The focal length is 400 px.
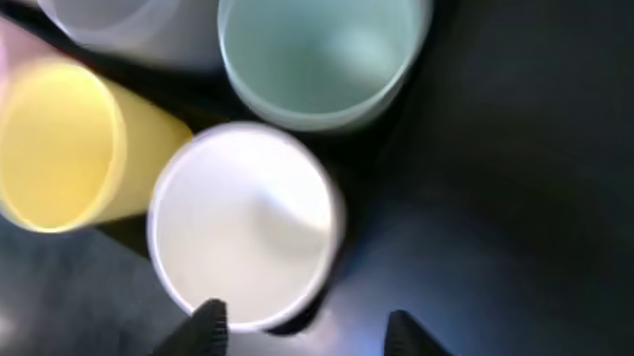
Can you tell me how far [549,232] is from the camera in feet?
0.633

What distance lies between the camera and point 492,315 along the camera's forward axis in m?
0.198

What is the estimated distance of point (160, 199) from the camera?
147 millimetres

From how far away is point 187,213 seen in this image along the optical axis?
0.500ft

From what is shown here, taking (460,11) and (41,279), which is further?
(41,279)

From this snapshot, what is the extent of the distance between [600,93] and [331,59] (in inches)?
5.08

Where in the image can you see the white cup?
[243, 224]

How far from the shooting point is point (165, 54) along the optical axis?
18.8cm

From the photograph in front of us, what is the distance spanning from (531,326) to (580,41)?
13.9 cm

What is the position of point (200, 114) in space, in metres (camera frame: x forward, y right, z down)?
(0.219, -0.065, -0.035)

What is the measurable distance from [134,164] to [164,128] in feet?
0.107

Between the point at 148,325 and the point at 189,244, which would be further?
the point at 148,325

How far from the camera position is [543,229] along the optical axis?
194mm

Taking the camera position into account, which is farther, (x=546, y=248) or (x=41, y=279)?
(x=41, y=279)

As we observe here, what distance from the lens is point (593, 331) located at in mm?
188

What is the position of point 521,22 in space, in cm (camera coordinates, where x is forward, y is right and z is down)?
(19.6, 9.9, -7.6)

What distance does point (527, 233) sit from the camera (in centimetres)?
19.5

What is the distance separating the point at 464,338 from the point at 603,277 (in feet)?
0.231
